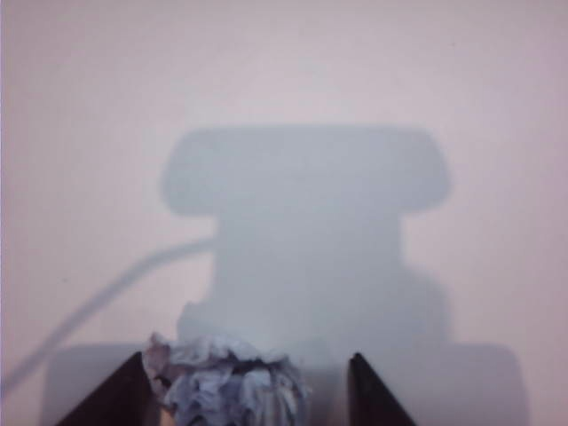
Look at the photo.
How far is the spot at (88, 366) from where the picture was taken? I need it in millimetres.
108
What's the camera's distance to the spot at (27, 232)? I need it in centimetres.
11.4
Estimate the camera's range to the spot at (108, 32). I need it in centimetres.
12.6
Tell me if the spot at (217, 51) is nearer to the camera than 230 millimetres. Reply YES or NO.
YES
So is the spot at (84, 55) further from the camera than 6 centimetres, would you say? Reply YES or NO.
YES
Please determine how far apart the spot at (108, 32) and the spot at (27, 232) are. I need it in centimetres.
6.5
